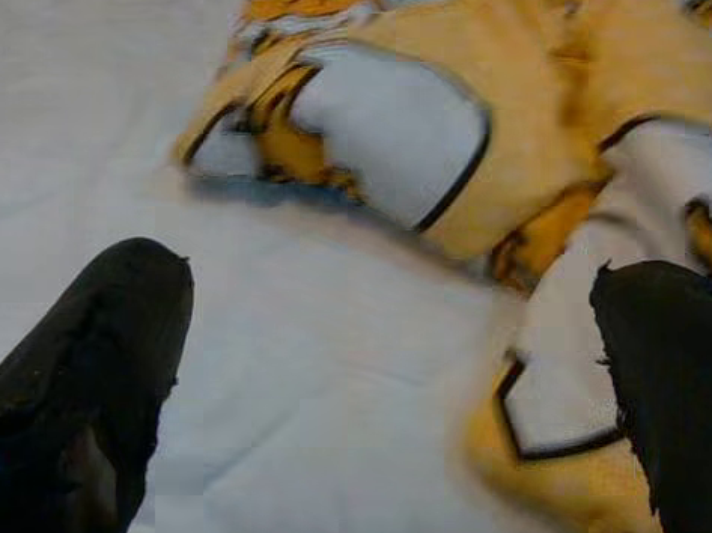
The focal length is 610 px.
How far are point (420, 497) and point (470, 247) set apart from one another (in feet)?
0.42

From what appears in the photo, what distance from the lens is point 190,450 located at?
28.1 centimetres

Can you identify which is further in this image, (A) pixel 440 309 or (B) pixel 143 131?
(B) pixel 143 131

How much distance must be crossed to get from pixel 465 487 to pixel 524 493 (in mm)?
25

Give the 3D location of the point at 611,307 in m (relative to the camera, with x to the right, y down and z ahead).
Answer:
(0.041, 0.007, 0.099)

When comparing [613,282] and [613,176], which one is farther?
[613,176]

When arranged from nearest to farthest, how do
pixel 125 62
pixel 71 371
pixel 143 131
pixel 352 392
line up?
pixel 71 371
pixel 352 392
pixel 143 131
pixel 125 62

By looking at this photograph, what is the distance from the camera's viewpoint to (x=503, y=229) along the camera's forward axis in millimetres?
317

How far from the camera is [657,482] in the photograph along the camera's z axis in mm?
85

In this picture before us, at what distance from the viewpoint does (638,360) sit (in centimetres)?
9.0

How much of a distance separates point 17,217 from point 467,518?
31.4 cm

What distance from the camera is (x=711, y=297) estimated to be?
0.08 meters

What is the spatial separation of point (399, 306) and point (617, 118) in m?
0.15

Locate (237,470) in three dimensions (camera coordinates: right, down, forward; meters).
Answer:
(-0.053, 0.091, 0.277)

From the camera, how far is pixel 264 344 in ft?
1.01

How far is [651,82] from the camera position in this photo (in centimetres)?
31.8

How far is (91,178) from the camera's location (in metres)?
0.41

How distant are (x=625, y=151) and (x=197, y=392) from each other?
0.777 ft

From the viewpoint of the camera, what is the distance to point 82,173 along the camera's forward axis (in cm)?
40.9

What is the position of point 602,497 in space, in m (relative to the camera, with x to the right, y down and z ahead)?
(0.095, 0.088, 0.240)

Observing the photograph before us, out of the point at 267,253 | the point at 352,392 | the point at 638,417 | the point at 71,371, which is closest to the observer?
the point at 71,371

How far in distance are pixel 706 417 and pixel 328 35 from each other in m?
0.36
